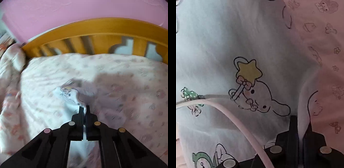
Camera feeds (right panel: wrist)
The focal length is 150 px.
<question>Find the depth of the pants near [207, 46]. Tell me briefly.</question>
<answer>That's 5.2 in.</answer>
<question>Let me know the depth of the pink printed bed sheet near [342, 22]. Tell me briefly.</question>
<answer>Its depth is about 8.0 in.</answer>
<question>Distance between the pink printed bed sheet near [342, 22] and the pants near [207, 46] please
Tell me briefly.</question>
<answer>~8.2 in</answer>
